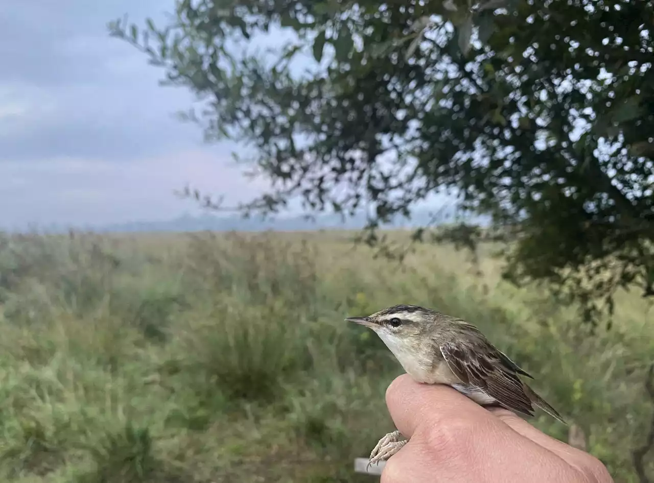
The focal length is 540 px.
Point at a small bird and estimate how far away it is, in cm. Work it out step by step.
Pixel: (449, 362)
Endpoints: (345, 319), (563, 421)
Apparent span = sqrt((563 - 345)^2 + (421 - 319)^2) = 241 px
Physical span ≈ 11.2 cm
Distance from the camera = focal length * physical span / apparent span = 540 * 11.2 / 241 = 25.1 cm
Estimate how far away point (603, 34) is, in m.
0.244
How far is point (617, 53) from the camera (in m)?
0.240
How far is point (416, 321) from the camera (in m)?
0.259
